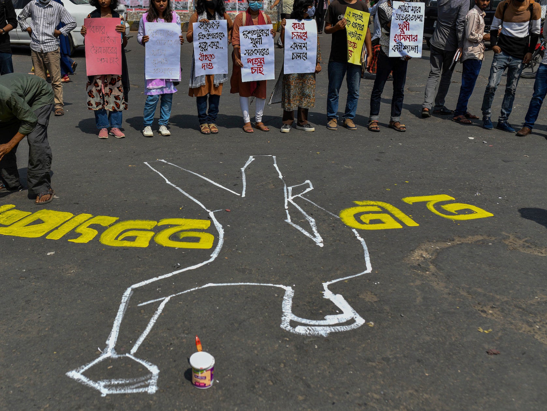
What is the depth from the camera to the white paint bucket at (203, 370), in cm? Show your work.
Edges: (202, 351), (202, 388)
Actual span parallel to the image plane ≈ 19.2 cm
Span in the image = 388 - 351 = 37 px
Focal length ≈ 530 px
Depth = focal length × actual span / span in the image = 530 × 19.2 / 37 = 275.0 cm
